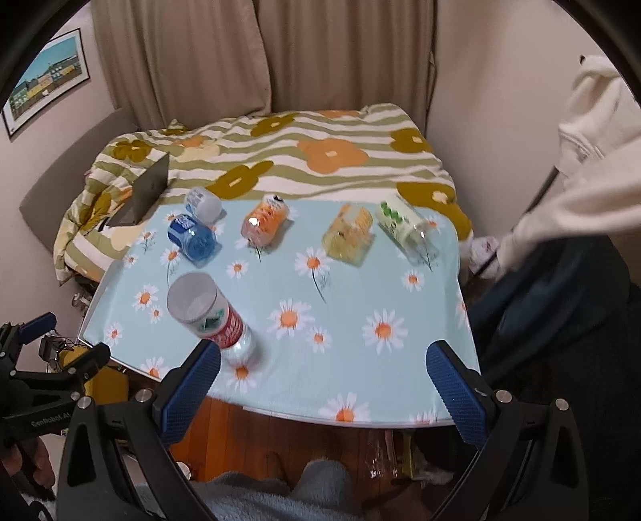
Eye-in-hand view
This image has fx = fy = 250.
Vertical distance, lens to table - 319 mm
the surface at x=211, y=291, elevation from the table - 122 mm
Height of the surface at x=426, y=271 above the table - 0 mm
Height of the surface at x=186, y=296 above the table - 122 mm
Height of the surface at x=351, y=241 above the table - 48 mm
